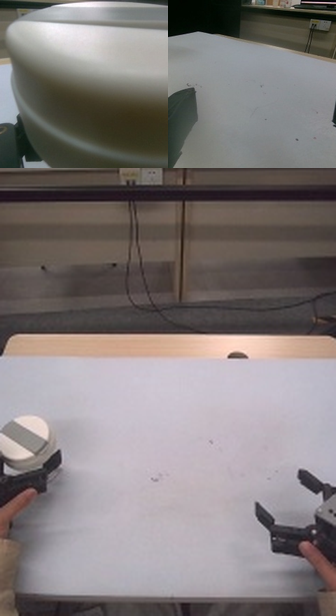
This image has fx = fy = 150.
Prompt: Which sits in front relative to the camera, the point at (9, 89) or the point at (10, 110)?
Response: point at (10, 110)

Prompt: Where along the depth axis is the point at (0, 120), counting from the camera? Give it in centimeters. Leave out the unit.
Response: 20.7

Prompt: Say which is more distant from the camera: the point at (6, 9) or the point at (5, 151).
Response: point at (6, 9)

Prompt: I'd like to know the distance between the point at (5, 151) and the point at (9, 89). Give it in centimeters. Leave out the unit.
Response: 22.3

